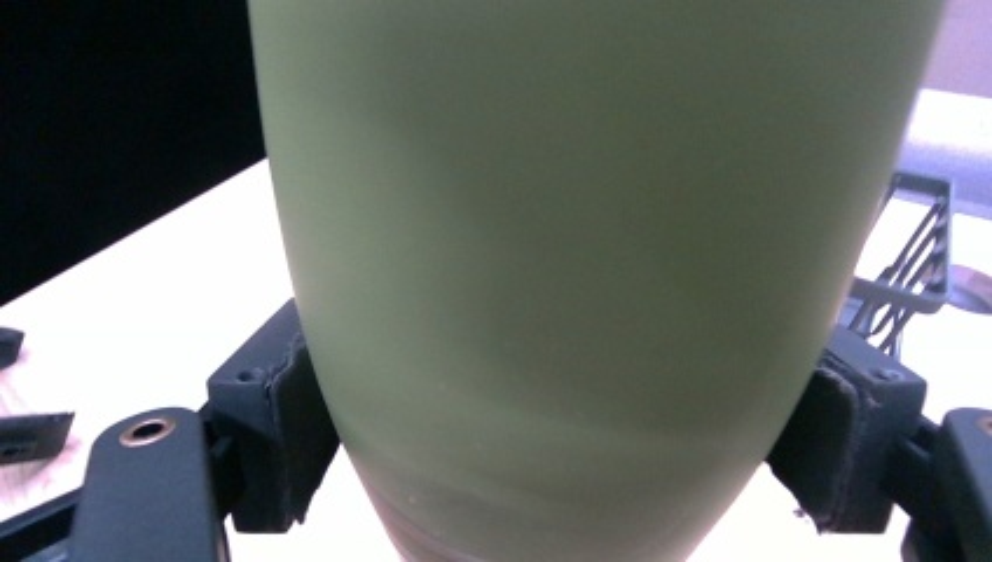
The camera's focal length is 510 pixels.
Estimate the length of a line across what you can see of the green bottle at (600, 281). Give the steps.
Real size ≈ 6.1 cm
Endpoints: (293, 281), (848, 281)
Size in pixels = 848 - 293 = 555 px
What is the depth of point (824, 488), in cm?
7.2
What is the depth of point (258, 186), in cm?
46.1
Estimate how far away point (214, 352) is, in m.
0.317
